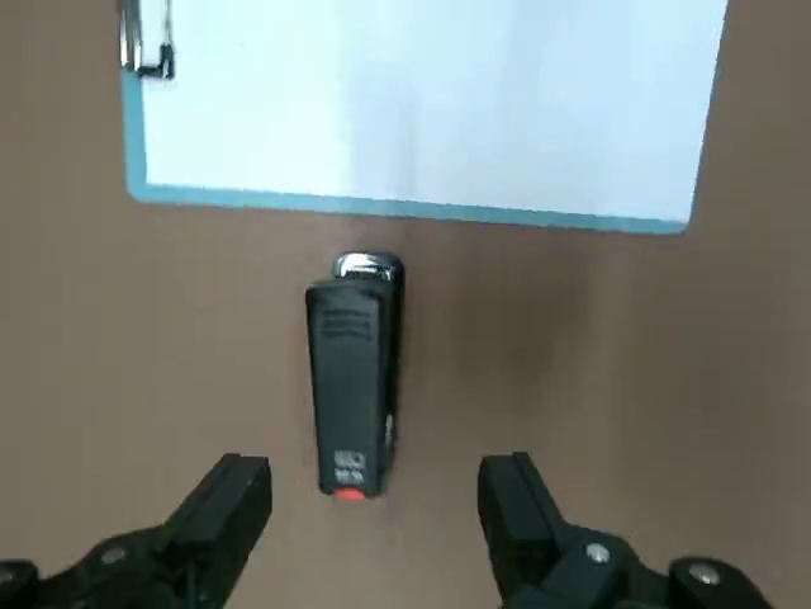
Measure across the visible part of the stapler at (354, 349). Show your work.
Real span ≈ 12.9 cm
Opposite edges: (354, 251), (354, 497)
Span in pixels = 497 − 251 = 246 px
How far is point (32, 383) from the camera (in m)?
0.292
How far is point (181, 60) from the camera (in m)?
0.253
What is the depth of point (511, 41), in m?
0.251
